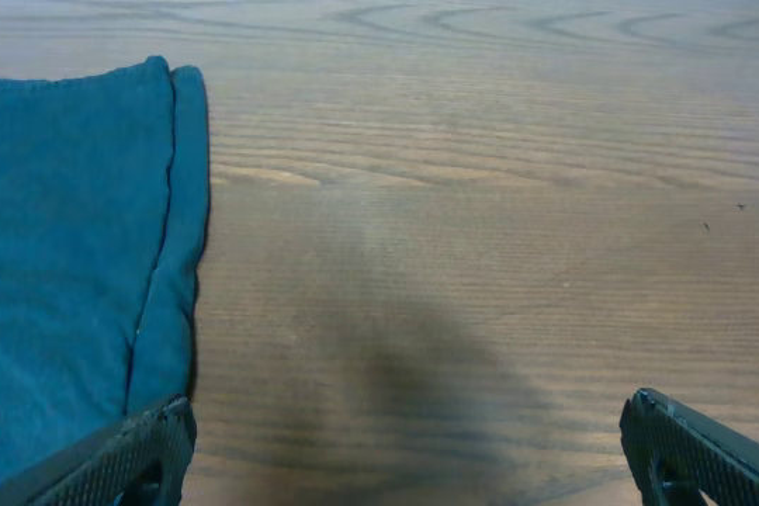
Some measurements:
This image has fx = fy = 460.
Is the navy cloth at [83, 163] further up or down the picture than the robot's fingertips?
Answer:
The navy cloth at [83, 163] is further up in the picture.
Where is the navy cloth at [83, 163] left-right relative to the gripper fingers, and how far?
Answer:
From here, 21.2 cm left.
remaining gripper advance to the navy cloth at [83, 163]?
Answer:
Roughly 21.9 cm ahead of the tips.
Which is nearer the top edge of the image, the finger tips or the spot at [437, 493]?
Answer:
The finger tips are closer to the top edge than the spot at [437, 493].
